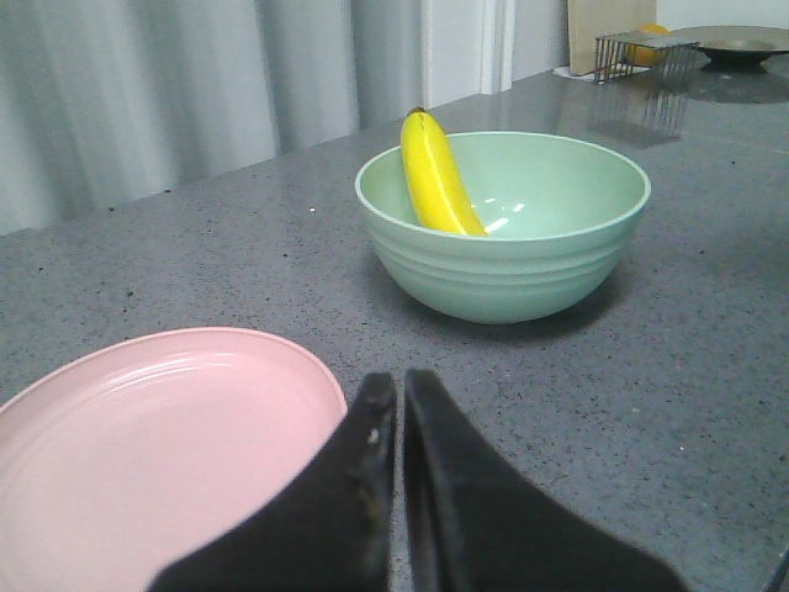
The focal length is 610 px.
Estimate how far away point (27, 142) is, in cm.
58.4
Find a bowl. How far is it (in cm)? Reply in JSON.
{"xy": [560, 202], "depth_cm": 48.2}
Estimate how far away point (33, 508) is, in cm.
30.3
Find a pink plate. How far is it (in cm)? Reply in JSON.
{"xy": [146, 447], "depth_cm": 33.7}
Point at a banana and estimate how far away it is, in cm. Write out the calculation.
Pixel: (439, 197)
Edges: (410, 188), (456, 169)
Size in pixels = sqrt((456 - 410)**2 + (188 - 169)**2) = 50 px
Actual size ~ 3.8 cm
Distance = focal length * actual size / size in pixels = 610 * 3.8 / 50 = 46.4 cm
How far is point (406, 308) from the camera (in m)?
0.452
